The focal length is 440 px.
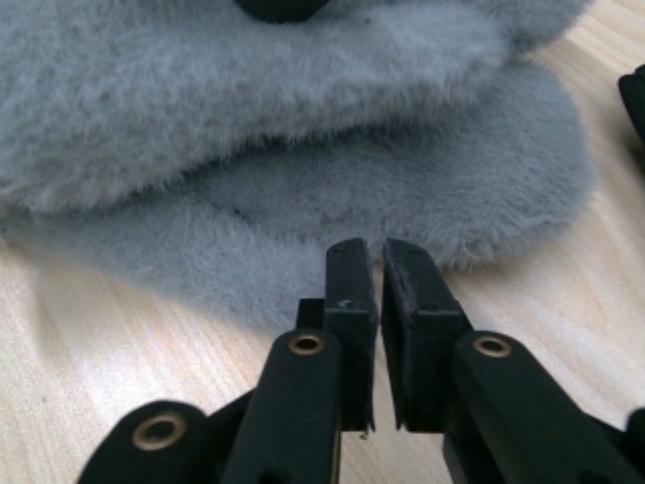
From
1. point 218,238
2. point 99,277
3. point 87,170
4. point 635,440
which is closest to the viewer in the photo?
point 635,440

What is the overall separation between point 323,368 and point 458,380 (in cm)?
1.9

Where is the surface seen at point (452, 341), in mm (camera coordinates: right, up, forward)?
(20, -16, 68)

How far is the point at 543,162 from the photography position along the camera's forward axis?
0.120 metres

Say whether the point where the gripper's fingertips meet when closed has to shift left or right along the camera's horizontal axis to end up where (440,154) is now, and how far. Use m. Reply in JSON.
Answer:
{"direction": "right", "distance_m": 0.024}

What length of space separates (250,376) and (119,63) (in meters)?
0.089

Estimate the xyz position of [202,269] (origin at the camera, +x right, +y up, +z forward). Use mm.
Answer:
(-33, -7, 121)

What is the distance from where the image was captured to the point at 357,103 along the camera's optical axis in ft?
0.362

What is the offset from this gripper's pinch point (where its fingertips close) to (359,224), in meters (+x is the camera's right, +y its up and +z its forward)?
(0.000, 0.011, 0.008)

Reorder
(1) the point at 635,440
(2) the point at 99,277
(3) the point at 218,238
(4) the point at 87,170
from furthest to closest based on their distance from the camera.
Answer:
(2) the point at 99,277 → (3) the point at 218,238 → (4) the point at 87,170 → (1) the point at 635,440

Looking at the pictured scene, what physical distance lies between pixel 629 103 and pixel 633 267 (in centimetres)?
5.1

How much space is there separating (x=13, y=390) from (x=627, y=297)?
188 mm

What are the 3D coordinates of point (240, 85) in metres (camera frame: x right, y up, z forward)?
(-0.020, 0.038, 0.107)

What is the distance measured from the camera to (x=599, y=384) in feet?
0.396

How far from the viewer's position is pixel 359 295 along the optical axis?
0.074 meters

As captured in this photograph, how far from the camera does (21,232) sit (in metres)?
0.147

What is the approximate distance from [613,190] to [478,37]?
7.6 centimetres

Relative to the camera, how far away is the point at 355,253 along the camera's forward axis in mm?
91

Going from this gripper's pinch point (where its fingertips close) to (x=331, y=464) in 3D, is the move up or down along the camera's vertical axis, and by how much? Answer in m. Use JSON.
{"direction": "down", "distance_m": 0.017}

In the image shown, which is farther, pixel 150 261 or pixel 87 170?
pixel 150 261

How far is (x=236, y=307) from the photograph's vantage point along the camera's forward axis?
0.120m

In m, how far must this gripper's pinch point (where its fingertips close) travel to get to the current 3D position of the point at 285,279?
0.021

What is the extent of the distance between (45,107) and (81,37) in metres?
0.019

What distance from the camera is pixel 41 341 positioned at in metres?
0.138

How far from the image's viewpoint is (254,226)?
12.5cm

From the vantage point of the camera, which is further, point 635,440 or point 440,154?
point 440,154

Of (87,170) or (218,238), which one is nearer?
(87,170)
